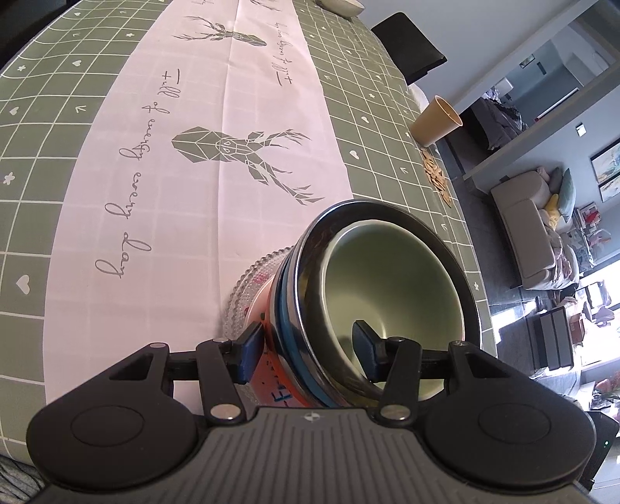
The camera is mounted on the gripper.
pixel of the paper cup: (x=436, y=120)
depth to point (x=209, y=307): 0.206 metres
